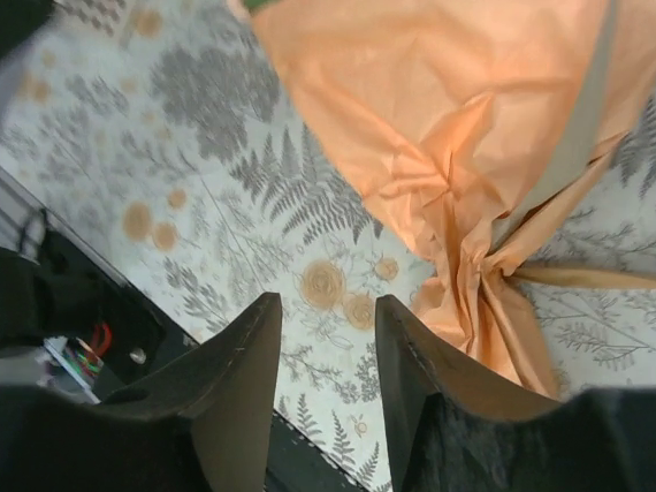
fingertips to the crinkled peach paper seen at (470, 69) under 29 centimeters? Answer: yes
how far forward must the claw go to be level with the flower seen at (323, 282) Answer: 6.1 inches
